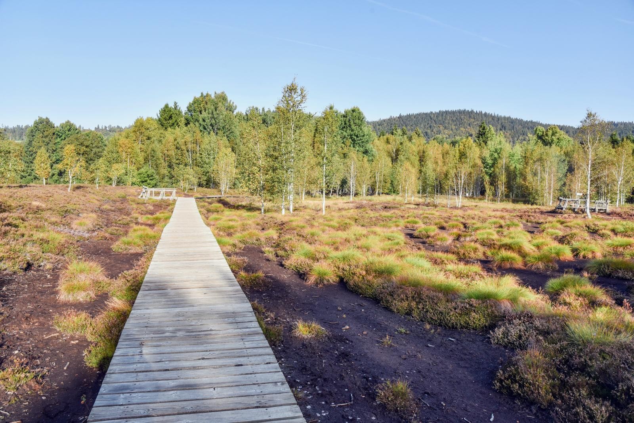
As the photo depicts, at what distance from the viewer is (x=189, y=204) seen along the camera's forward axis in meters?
29.6

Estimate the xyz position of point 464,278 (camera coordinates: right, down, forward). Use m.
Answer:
(4.54, 2.07, 10.56)

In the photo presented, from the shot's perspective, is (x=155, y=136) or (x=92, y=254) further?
(x=155, y=136)

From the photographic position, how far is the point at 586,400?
4.28 m

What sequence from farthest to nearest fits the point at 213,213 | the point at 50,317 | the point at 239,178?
the point at 239,178, the point at 213,213, the point at 50,317

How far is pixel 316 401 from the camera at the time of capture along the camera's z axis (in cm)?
456

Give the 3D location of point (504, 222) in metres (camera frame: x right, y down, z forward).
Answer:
(13.41, 0.78, 24.55)

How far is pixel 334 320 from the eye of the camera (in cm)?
772

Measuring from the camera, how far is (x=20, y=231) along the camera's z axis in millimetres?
12039

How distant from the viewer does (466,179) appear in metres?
68.8

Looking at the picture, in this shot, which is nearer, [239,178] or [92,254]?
[92,254]

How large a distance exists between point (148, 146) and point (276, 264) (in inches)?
2580

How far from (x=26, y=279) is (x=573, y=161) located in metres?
70.0

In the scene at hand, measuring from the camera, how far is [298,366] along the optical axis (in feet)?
18.0

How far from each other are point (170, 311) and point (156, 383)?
7.77 ft

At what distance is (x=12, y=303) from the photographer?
7234 mm

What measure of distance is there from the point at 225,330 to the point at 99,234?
13.1 meters

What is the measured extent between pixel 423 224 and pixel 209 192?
40.0 metres

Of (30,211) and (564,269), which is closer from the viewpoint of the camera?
(564,269)

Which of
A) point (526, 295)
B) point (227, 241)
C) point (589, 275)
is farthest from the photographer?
point (227, 241)

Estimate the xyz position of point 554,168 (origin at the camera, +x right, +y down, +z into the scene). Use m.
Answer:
(39.16, -7.08, 56.41)

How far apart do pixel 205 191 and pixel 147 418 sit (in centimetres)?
5709

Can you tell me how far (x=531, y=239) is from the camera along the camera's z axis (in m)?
16.9
